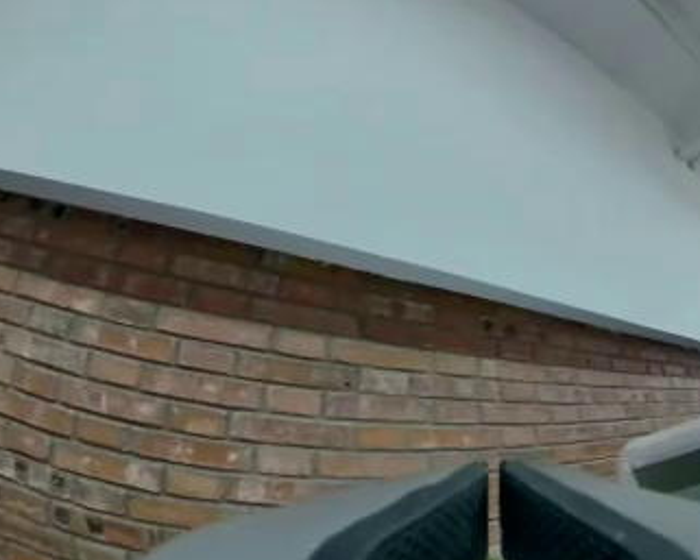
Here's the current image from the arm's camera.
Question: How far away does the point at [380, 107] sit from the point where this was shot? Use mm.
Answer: Somewhere near 789 millimetres.

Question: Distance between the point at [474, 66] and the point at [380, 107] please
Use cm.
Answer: Around 47.2 centimetres.

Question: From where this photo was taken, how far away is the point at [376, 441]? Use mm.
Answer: Somewhere near 646 millimetres.

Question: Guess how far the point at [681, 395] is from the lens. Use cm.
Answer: Estimated at 81.7 centimetres.

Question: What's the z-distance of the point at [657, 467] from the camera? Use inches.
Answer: Looks like 3.9 inches.

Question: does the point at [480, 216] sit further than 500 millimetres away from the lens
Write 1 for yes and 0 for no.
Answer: 1

